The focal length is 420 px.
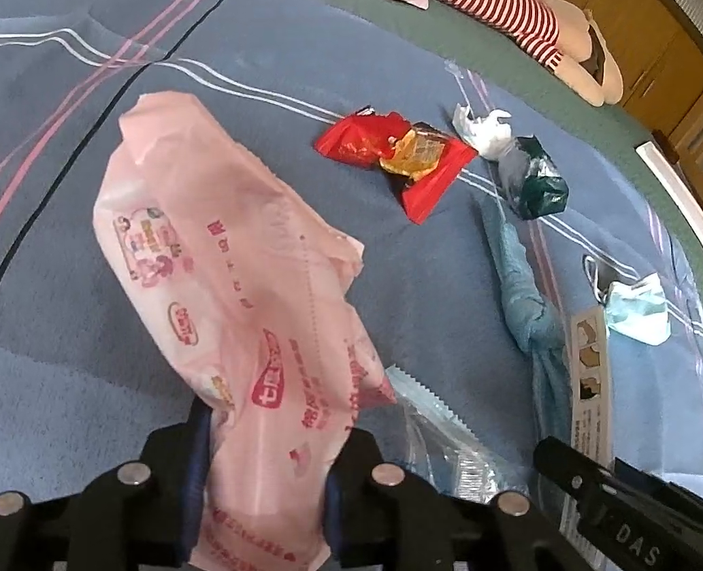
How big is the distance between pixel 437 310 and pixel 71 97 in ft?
0.821

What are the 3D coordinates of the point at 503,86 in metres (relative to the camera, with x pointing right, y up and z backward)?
(0.241, 0.290, -0.547)

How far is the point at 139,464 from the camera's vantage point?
0.071m

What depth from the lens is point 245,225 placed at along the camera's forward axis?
97 millimetres

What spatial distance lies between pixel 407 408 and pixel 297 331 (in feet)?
0.301

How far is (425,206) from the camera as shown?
253mm

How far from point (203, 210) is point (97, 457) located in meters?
0.095

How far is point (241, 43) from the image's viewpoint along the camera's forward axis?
0.305 metres

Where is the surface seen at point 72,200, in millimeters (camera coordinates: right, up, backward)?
(-129, 42, -163)

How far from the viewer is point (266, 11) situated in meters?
0.364

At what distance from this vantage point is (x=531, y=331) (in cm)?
22.9

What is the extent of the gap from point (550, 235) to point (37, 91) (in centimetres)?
40.1

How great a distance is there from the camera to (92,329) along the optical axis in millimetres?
138

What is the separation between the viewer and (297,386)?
0.301 feet

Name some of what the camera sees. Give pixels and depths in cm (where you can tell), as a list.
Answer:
- striped plush (514, 4): 77.8 cm
- pink plastic wrapper (221, 290): 9.5 cm
- clear plastic bag (446, 446)

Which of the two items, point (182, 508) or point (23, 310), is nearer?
point (182, 508)

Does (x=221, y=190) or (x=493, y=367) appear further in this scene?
(x=493, y=367)

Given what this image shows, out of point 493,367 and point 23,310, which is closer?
point 23,310
